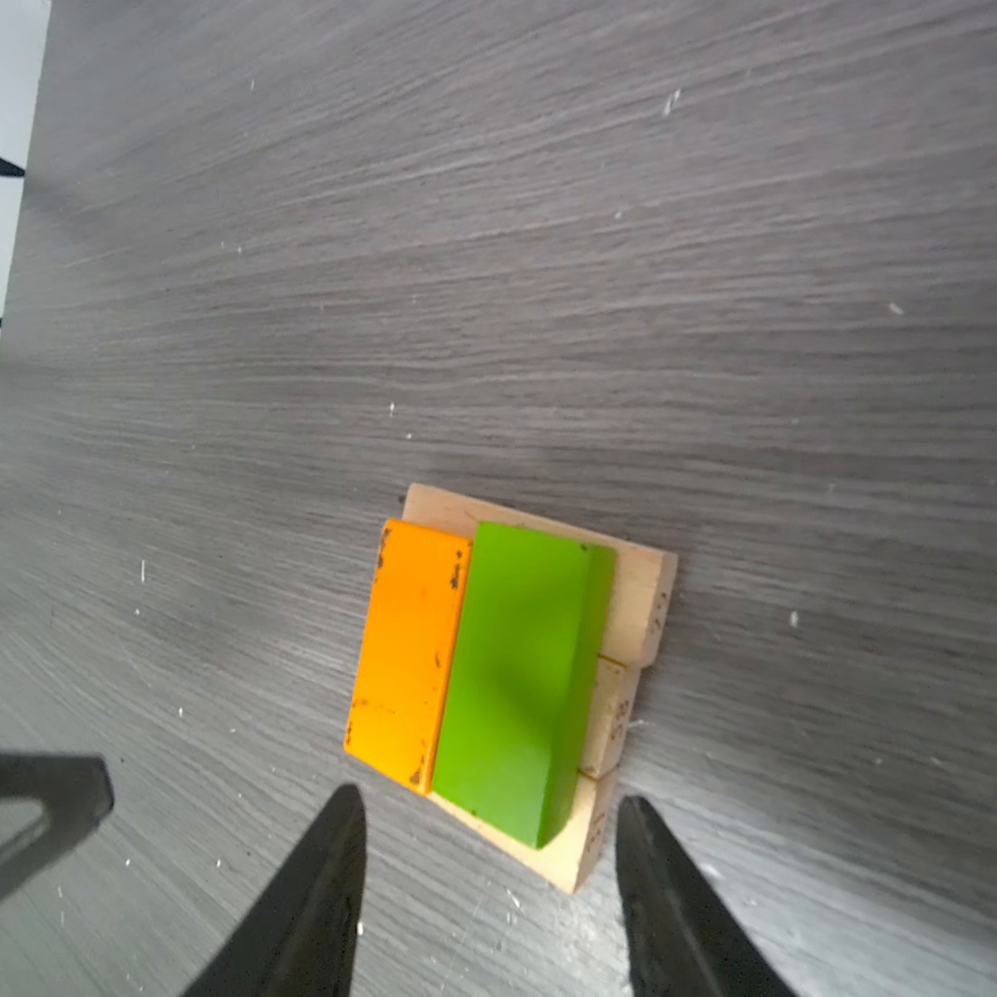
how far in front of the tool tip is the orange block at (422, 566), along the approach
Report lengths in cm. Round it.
5
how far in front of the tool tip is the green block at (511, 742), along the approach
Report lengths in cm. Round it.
2
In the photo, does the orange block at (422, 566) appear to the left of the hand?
yes
